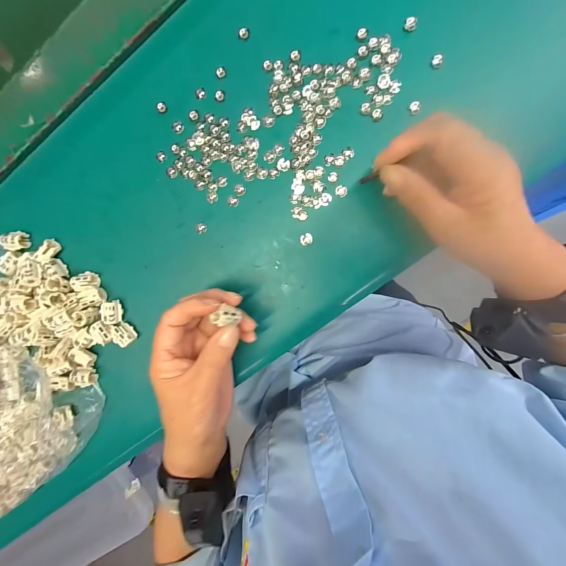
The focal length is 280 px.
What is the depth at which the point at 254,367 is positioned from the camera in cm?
27.4

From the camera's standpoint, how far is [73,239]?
281 millimetres

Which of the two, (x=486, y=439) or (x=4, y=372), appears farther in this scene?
(x=4, y=372)

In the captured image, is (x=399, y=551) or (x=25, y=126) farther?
(x=25, y=126)

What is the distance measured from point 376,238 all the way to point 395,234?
16 millimetres

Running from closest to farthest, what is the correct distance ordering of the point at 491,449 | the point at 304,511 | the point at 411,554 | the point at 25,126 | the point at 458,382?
1. the point at 411,554
2. the point at 491,449
3. the point at 304,511
4. the point at 458,382
5. the point at 25,126

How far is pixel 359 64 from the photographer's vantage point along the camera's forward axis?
234mm

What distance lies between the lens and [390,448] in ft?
0.661

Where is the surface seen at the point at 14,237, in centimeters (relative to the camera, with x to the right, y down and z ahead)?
(-26.5, -4.5, 27.5)

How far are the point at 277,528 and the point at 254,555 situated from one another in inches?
1.13

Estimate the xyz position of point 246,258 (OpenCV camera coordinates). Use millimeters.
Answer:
(-35, -23, 266)

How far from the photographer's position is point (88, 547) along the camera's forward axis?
0.849 meters

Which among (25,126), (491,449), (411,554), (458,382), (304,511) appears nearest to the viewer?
(411,554)

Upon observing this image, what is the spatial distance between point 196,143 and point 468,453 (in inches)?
12.48

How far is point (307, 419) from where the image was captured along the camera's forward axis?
26.4cm

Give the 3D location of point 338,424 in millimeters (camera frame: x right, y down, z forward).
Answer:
(48, 122, 242)

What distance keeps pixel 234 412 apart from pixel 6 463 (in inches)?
14.50

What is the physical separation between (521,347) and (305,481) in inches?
7.75

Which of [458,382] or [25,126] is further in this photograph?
[25,126]

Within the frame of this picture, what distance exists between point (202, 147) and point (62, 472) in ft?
1.191

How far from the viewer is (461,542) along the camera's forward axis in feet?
0.484

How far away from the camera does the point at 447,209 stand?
0.180m

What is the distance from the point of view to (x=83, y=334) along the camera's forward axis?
0.277 metres
